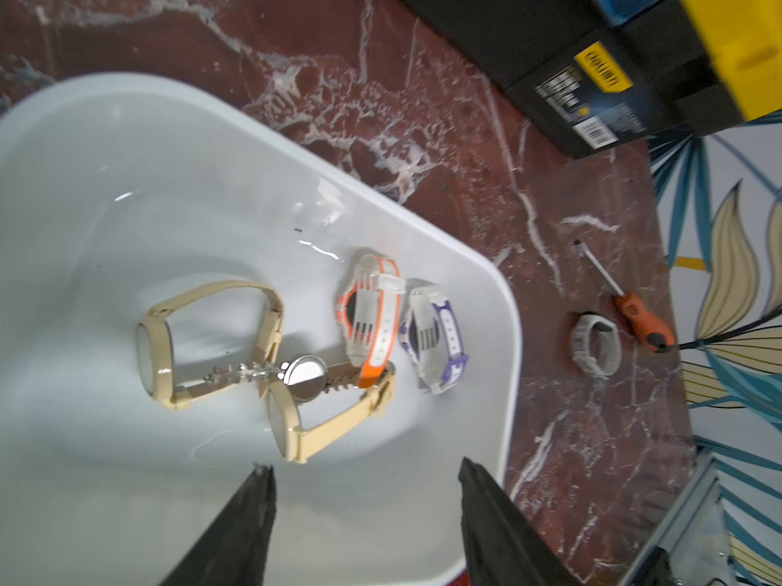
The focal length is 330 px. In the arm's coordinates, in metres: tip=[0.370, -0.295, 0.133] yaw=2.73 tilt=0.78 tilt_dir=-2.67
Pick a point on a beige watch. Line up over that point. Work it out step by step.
Beige watch: pixel (289, 428)
Going straight down, the gripper lands at: (288, 421)
Gap right in the image ≈ 0.000 m
Gap up in the image ≈ -0.003 m
Image right, in the arm's axes = (cos(yaw), sin(yaw)) = (cos(2.73), sin(2.73)) = (-0.916, 0.400)
Image up, in the arm's axes = (-sin(yaw), cos(yaw)) = (-0.400, -0.916)
Move = gap right · image right + gap up · image up = 0.000 · (-0.916, 0.400) + (-0.003) · (-0.400, -0.916) = (0.001, 0.003) m
Goal = tip + move = (0.370, -0.295) + (0.001, 0.003) = (0.371, -0.292) m
Distance to move = √(0.001² + 0.003²) = 0.003 m
Lined up before moving (within 0.02 m)? 0.003 < 0.02, so yes
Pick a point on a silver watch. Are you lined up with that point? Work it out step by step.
Silver watch: pixel (302, 379)
Going straight down, the gripper lands at: (288, 421)
Gap right in the image ≈ 0.016 m
Gap up in the image ≈ 0.014 m
Image right, in the arm's axes = (cos(yaw), sin(yaw)) = (cos(2.73), sin(2.73)) = (-0.916, 0.400)
Image up, in the arm's axes = (-sin(yaw), cos(yaw)) = (-0.400, -0.916)
Move = gap right · image right + gap up · image up = 0.016 · (-0.916, 0.400) + 0.014 · (-0.400, -0.916) = (-0.020, -0.006) m
Goal = tip + move = (0.370, -0.295) + (-0.020, -0.006) = (0.350, -0.301) m
Distance to move = √((-0.020)² + (-0.006)²) = 0.021 m
Lined up (within 0.02 m)? 0.021 ≥ 0.02, so no
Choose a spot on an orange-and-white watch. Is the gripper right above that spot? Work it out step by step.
Orange-and-white watch: pixel (370, 310)
Going straight down, the gripper lands at: (288, 421)
Gap right in the image ≈ 0.050 m
Gap up in the image ≈ 0.049 m
Image right, in the arm's axes = (cos(yaw), sin(yaw)) = (cos(2.73), sin(2.73)) = (-0.916, 0.400)
Image up, in the arm's axes = (-sin(yaw), cos(yaw)) = (-0.400, -0.916)
Move = gap right · image right + gap up · image up = 0.050 · (-0.916, 0.400) + 0.049 · (-0.400, -0.916) = (-0.065, -0.025) m
Goal = tip + move = (0.370, -0.295) + (-0.065, -0.025) = (0.305, -0.320) m
Distance to move = √((-0.065)² + (-0.025)²) = 0.070 m
Lined up (within 0.02 m)? 0.070 ≥ 0.02, so no
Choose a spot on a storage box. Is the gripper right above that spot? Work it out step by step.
Storage box: pixel (63, 243)
Going straight down, the gripper lands at: (288, 421)
Gap right in the image ≈ -0.089 m
Gap up in the image ≈ 0.074 m
Image right, in the arm's axes = (cos(yaw), sin(yaw)) = (cos(2.73), sin(2.73)) = (-0.916, 0.400)
Image up, in the arm's axes = (-sin(yaw), cos(yaw)) = (-0.400, -0.916)
Move = gap right · image right + gap up · image up = -0.089 · (-0.916, 0.400) + 0.074 · (-0.400, -0.916) = (0.052, -0.103) m
Goal = tip + move = (0.370, -0.295) + (0.052, -0.103) = (0.422, -0.398) m
Distance to move = √(0.052² + (-0.103)²) = 0.115 m
Lined up (within 0.02 m)? 0.115 ≥ 0.02, so no
